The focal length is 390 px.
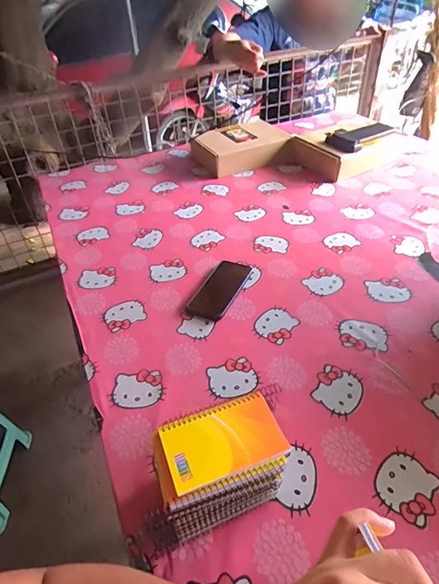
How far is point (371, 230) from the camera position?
3.108ft

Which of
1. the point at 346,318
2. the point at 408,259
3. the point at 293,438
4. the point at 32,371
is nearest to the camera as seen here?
the point at 293,438

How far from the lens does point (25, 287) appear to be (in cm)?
151.3

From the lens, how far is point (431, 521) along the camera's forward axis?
0.470 meters

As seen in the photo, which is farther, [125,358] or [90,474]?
[90,474]

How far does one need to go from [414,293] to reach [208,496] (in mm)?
575

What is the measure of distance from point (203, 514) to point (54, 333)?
4.585 feet

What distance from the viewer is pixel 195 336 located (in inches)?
28.12

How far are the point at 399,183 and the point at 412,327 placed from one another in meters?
0.605

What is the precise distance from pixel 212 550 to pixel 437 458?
12.55 inches

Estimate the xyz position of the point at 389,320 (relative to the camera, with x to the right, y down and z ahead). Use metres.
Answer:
(0.314, 0.053, 0.722)

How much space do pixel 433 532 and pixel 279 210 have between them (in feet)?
2.545

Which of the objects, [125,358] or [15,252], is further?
[15,252]

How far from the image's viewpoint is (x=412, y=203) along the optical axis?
104.1 centimetres

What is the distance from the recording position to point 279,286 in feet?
2.668

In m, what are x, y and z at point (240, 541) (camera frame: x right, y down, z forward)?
(0.025, 0.297, 0.464)

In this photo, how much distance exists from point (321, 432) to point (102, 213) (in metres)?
0.826

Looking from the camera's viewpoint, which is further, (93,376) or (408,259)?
(408,259)

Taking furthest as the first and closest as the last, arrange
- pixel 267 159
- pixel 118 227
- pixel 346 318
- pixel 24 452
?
pixel 24 452
pixel 267 159
pixel 118 227
pixel 346 318

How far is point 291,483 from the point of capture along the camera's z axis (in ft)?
1.674

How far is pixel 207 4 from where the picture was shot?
2.246 m

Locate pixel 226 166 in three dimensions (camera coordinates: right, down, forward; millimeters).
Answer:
(22, -386, 1195)

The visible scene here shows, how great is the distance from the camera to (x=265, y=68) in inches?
57.17
